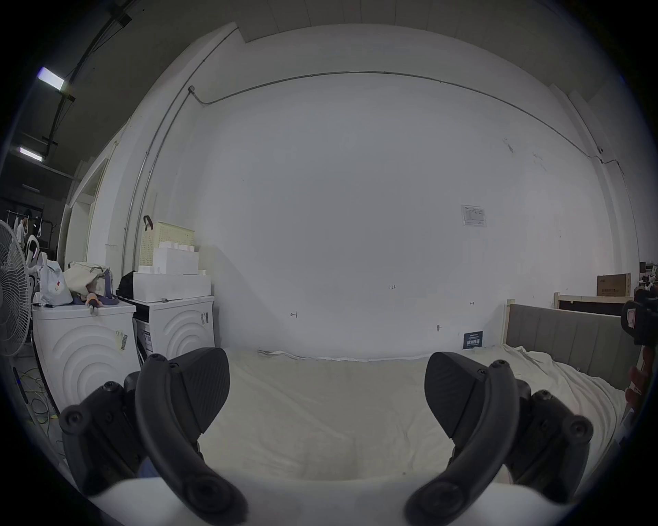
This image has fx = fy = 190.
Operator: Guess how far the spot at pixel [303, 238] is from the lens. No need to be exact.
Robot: 128 centimetres
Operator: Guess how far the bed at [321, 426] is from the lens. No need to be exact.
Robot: 49 centimetres
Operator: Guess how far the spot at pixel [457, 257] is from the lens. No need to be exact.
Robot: 115 centimetres
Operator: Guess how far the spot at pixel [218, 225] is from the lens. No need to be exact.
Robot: 138 centimetres
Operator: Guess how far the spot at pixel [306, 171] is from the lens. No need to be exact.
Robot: 133 centimetres
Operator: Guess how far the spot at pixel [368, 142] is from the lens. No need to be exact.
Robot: 129 centimetres
